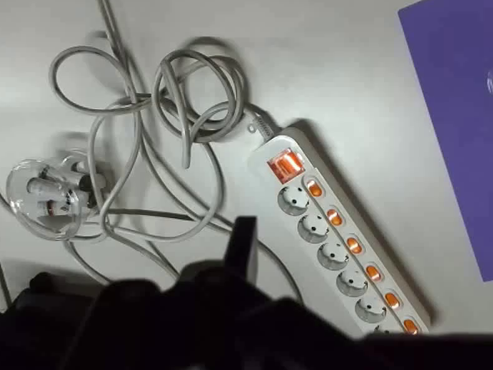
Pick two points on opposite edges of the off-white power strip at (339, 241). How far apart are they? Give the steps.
Real size ~ 7.9 cm
Edge pixels: (312, 261), (365, 223)
Size in pixels = sqrt((365 - 312)**2 + (261 - 223)**2) = 65 px
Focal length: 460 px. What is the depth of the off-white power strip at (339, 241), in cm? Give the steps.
Depth = focal length * real size / size in pixels = 460 * 7.9 / 65 = 55.9 cm
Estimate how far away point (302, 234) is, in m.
0.549
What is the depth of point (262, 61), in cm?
52.5
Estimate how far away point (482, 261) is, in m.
0.541
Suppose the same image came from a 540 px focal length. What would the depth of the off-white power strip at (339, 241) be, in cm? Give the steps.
Depth = focal length * real size / size in pixels = 540 * 7.9 / 65 = 65.6 cm
